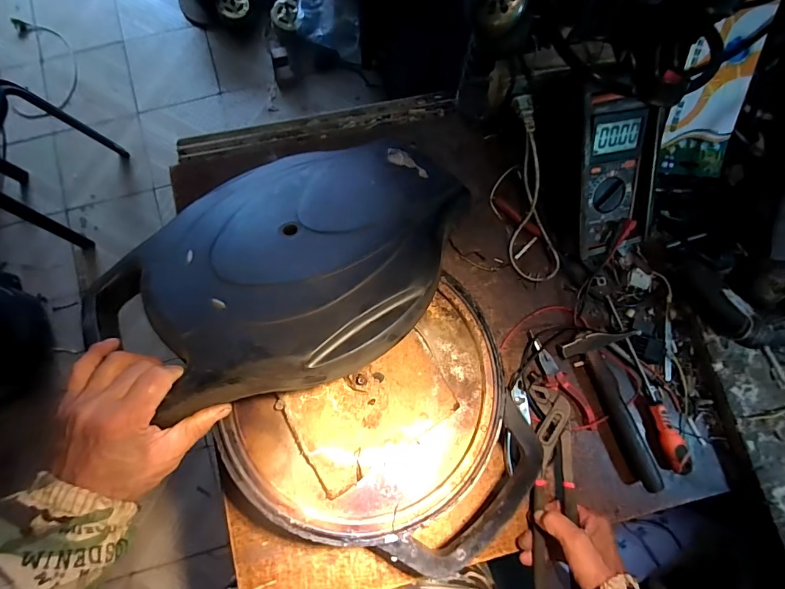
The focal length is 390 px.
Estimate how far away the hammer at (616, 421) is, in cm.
50.2
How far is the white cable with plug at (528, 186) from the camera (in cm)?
48.8
